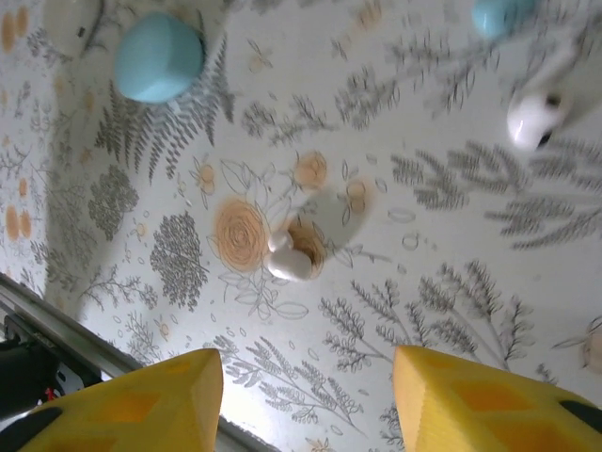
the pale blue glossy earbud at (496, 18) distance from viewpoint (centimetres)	12
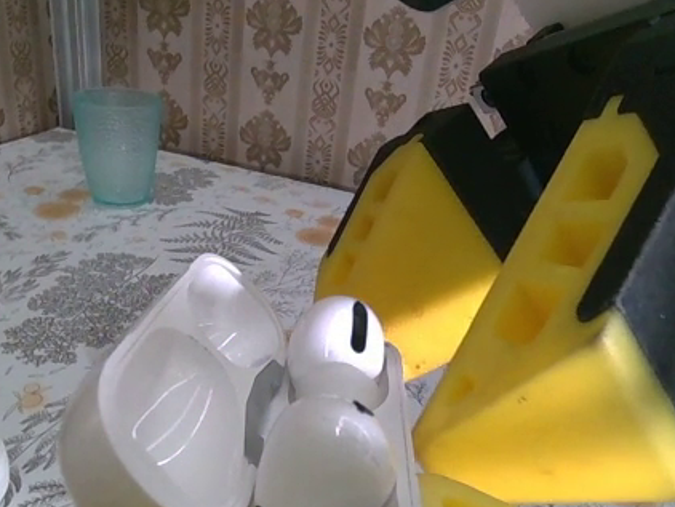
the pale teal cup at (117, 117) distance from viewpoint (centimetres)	54
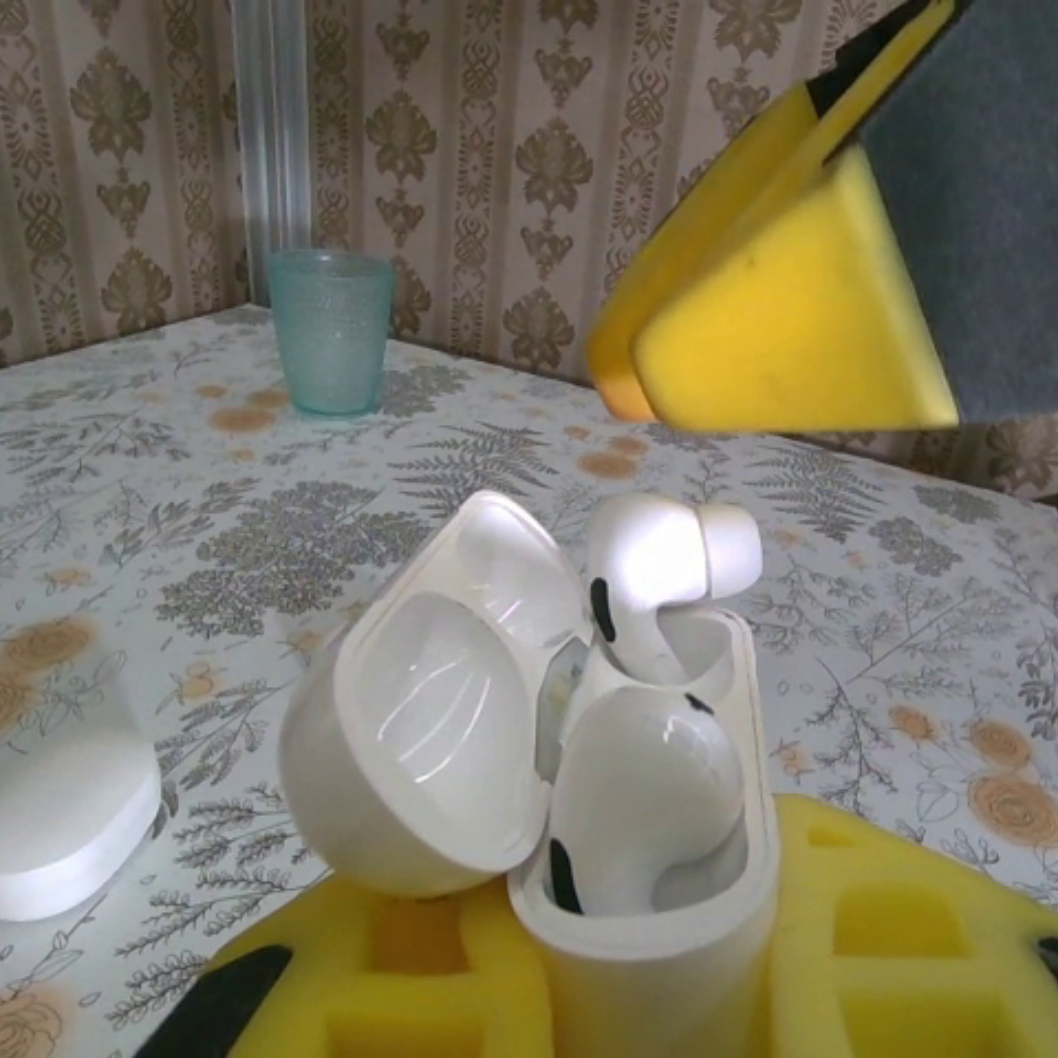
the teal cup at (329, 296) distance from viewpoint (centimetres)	53
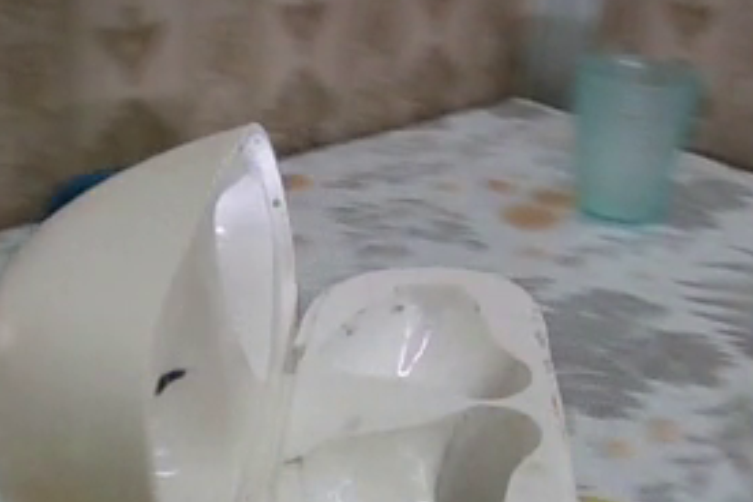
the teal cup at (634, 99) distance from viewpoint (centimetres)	65
